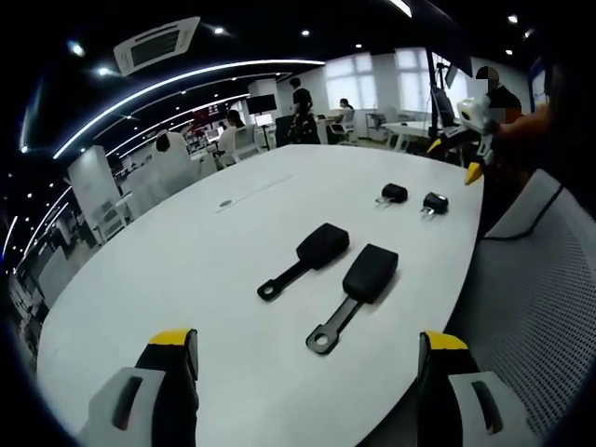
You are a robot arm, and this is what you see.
1. Could you check which is nearer to the camera, the point at column 195, row 290 or the point at column 401, row 286?
the point at column 401, row 286
2. Estimate the camera's range to the point at column 183, row 89. Use cm.
370.8 cm
3. When you look at this picture and think about how far things are from the camera, which would you say is nearer, the point at column 255, row 72 or the point at column 437, row 171?
the point at column 437, row 171
